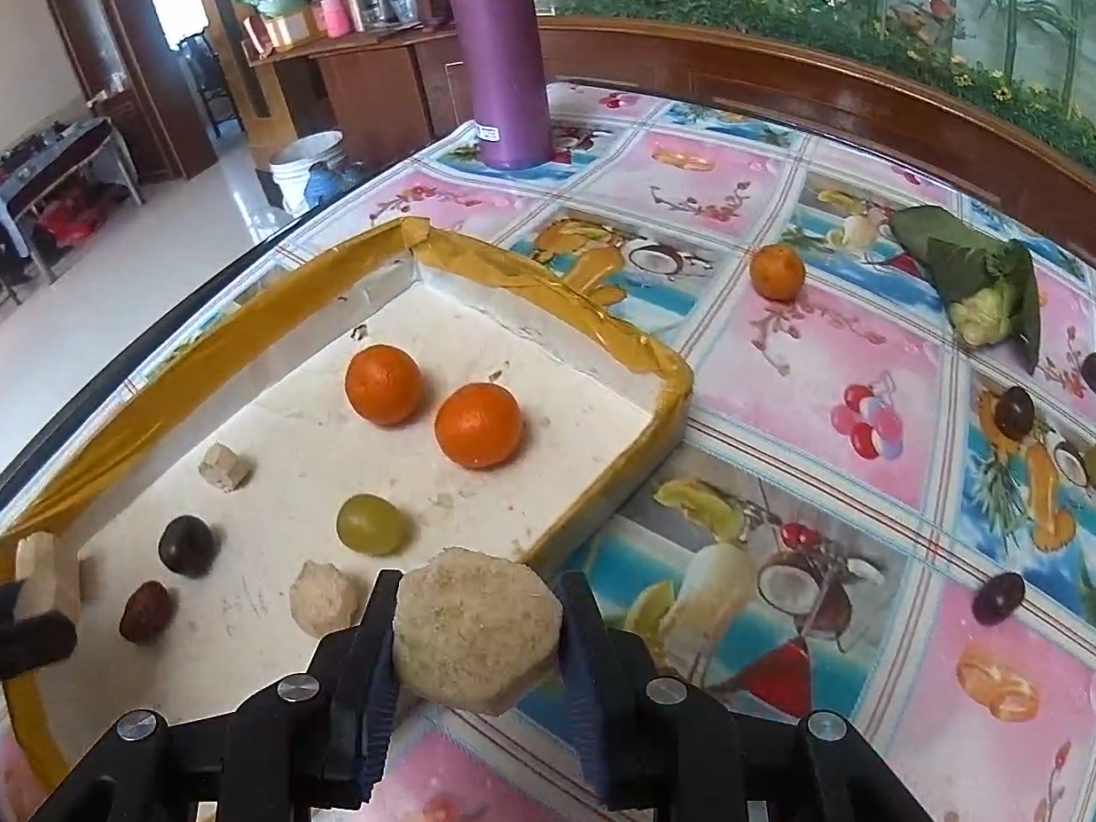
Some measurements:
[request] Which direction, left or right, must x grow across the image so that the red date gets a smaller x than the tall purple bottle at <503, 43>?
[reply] right
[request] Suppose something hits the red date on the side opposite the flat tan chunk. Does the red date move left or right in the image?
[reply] right
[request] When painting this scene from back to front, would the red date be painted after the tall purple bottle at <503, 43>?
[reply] yes
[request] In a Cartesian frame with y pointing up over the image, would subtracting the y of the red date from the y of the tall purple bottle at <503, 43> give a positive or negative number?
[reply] positive
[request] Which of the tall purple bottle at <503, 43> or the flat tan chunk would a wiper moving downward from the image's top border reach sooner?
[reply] the tall purple bottle
